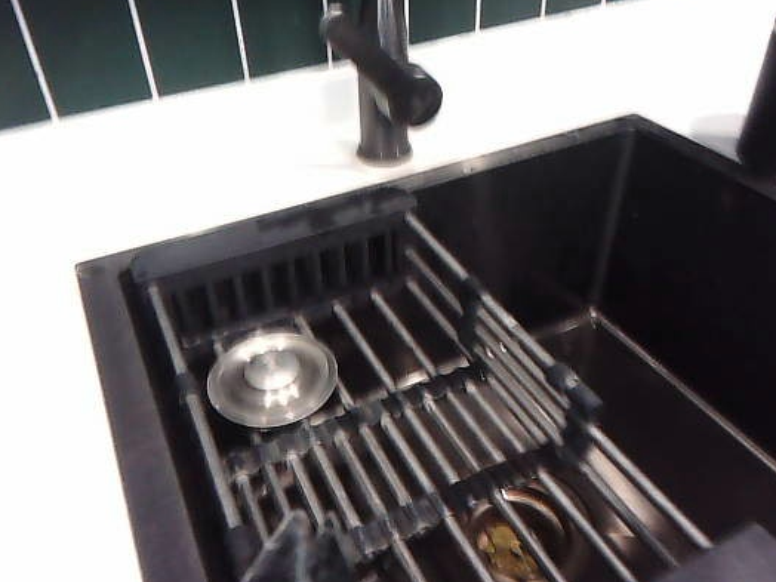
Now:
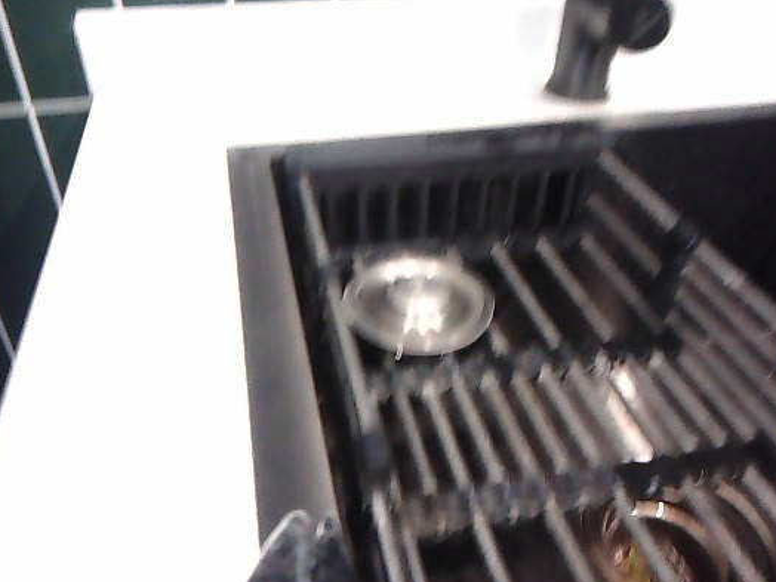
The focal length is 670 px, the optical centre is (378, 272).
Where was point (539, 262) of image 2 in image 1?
[376, 312]
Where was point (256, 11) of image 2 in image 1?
[81, 124]
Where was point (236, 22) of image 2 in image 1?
[62, 139]
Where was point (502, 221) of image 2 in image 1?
[338, 282]
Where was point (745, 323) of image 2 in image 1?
[521, 354]
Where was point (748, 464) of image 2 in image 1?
[538, 467]
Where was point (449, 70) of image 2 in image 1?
[273, 143]
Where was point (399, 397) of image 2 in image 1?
[267, 468]
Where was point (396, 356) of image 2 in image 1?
[261, 430]
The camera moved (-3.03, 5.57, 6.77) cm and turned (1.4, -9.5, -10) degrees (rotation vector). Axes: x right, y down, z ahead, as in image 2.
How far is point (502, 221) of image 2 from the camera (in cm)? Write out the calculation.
Same point in image 1: (338, 282)
Lens distortion: small
Without the rotation = (338, 282) rotated by (-1.4, 9.5, 10) degrees = (446, 301)
Disparity in y = 301 - 221 = 80 px
Pixels from centre = 301 - 272 = 29 px
Depth = (focal length * move down - pixels from centre * move ahead) / disparity = (670 * 5.57 - 29 * 6.77) / 80 = (3731.9 - 196.33) / 80 = 3535.57 / 80 = 44.2 cm
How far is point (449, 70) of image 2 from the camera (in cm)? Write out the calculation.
Same point in image 1: (273, 143)
Lens distortion: small
Without the rotation = (273, 143) rotated by (-1.4, 9.5, 10) degrees = (407, 155)
Disparity in y = 155 - 70 = 85 px
Pixels from centre = 155 - 272 = -117 px
Depth = (focal length * move down - pixels from centre * move ahead) / disparity = (670 * 5.57 - (-117) * 6.77) / 85 = (3731.9 - (-792.09)) / 85 = 4523.99 / 85 = 53.2 cm
